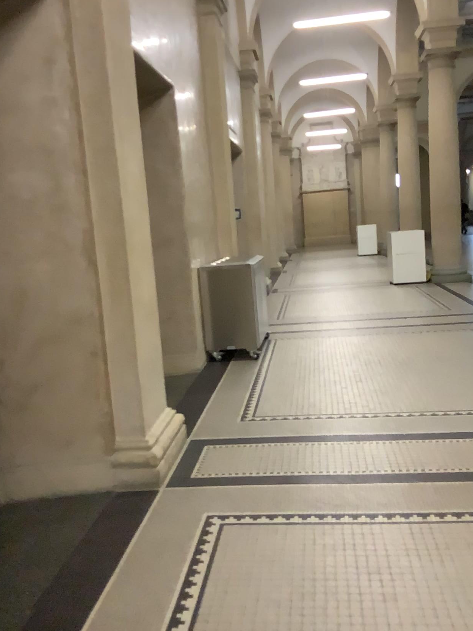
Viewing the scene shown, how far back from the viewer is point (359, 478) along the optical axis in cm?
331

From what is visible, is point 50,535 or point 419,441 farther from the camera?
point 419,441

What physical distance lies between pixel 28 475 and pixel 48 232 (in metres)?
1.35

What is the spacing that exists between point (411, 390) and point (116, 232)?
2701mm

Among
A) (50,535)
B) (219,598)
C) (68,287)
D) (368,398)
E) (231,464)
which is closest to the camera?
(219,598)

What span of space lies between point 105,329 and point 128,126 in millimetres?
1144

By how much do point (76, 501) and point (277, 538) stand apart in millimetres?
1183

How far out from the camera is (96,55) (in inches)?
128

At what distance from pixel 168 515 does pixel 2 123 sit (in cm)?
219

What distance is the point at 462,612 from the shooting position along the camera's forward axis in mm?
2180

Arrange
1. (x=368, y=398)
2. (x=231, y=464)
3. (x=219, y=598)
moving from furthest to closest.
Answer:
(x=368, y=398)
(x=231, y=464)
(x=219, y=598)

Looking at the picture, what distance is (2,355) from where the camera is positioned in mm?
3270

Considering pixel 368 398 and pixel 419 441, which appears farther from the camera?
pixel 368 398

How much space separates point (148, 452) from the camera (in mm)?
3542

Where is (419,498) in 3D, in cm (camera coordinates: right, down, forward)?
(91, 91, 303)

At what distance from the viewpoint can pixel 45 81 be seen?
3.12 meters

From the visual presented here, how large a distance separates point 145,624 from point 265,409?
242 centimetres

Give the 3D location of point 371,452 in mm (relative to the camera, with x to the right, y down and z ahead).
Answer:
(810, 823, 3640)

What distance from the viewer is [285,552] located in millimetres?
2653

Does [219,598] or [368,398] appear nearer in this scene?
[219,598]

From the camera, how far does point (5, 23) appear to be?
9.99 ft

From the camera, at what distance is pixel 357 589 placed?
7.73 ft

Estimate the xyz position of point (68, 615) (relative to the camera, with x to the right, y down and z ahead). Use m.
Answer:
(-0.64, 1.15, 2.35)
